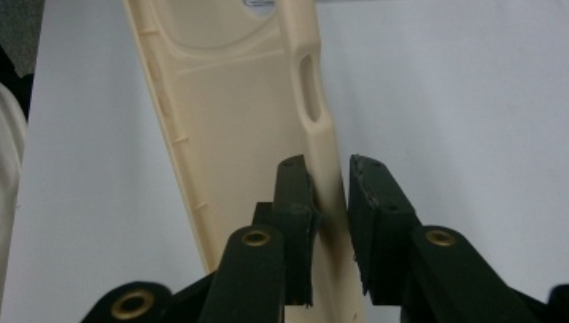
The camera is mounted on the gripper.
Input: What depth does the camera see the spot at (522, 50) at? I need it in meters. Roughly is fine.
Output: 0.28
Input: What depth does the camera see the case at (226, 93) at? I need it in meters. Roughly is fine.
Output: 0.13
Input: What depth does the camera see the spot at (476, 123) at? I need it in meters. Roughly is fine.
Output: 0.25
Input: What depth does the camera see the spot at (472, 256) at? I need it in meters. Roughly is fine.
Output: 0.06
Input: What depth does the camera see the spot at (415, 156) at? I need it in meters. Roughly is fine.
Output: 0.24
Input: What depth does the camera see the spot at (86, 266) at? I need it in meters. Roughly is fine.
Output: 0.21
